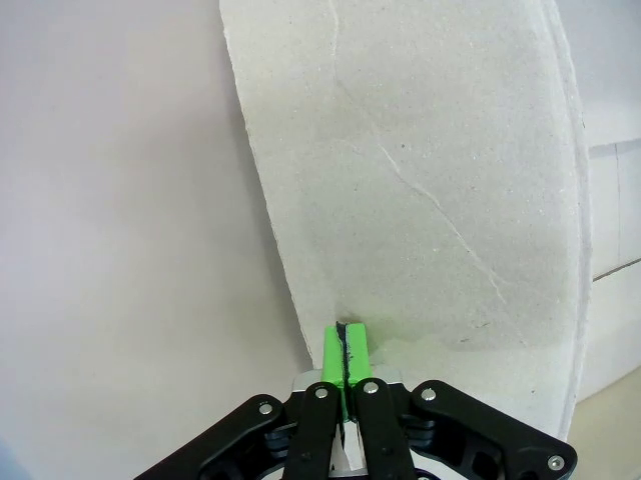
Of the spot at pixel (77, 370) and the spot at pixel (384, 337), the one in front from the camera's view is the spot at pixel (384, 337).
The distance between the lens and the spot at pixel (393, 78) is 12 centimetres.
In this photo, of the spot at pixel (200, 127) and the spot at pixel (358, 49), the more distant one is the spot at pixel (200, 127).
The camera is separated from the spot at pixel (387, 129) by 13 centimetres.
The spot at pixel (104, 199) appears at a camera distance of 18 centimetres.
